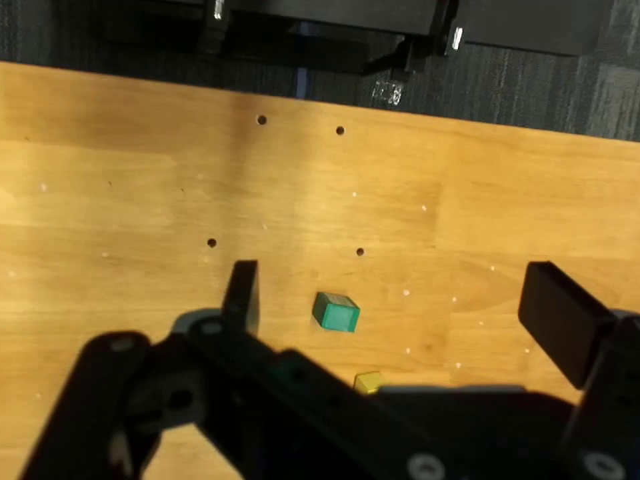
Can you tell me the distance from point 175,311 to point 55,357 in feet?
0.41

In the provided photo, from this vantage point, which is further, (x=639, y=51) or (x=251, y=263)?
(x=639, y=51)

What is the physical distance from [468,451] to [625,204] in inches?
25.54

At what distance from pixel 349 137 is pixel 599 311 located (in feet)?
1.34

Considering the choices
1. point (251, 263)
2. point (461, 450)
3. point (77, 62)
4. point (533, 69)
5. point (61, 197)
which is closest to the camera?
point (461, 450)

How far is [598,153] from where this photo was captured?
598mm

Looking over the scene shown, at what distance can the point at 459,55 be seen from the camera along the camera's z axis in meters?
1.35

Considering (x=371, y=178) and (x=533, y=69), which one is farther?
(x=533, y=69)

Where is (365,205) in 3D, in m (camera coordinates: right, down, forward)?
(0.049, -0.037, 0.535)

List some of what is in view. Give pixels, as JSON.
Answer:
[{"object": "yellow block", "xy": [368, 382]}]

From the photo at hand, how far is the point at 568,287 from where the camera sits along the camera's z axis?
0.458ft

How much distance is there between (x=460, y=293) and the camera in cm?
58.1

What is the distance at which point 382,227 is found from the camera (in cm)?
54.5

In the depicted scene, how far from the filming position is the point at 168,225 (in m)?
0.49

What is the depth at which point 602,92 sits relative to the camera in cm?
149.5

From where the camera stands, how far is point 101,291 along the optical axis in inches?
19.00

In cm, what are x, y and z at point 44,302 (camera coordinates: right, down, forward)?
(-27.0, 6.1, 47.2)
